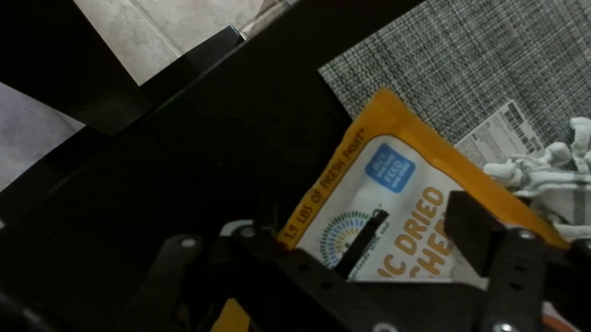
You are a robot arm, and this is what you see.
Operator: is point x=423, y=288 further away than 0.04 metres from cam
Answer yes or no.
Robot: yes
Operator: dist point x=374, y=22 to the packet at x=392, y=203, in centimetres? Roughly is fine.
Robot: 10 centimetres
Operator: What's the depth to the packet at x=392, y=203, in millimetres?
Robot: 164 millimetres
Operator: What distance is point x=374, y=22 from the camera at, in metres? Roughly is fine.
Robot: 0.18 metres
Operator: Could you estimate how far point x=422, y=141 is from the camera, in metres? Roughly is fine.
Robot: 0.17 metres
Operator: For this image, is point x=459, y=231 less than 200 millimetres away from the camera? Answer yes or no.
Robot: yes
